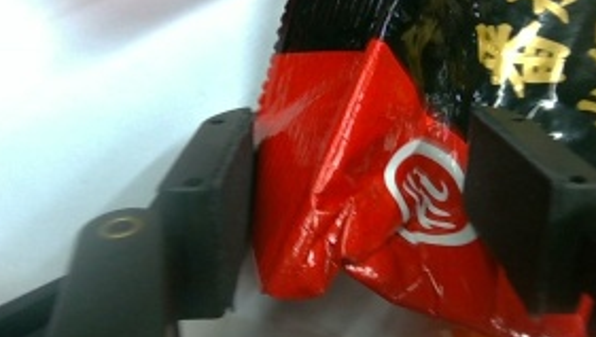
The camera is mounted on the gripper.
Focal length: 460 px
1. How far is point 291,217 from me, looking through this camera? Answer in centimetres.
8.2
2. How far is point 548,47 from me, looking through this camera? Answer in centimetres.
11.6
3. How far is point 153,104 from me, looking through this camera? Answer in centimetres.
11.3
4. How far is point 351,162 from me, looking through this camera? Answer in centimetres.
8.5
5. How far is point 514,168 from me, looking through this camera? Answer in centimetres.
7.3
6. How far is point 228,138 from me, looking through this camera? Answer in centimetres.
8.4
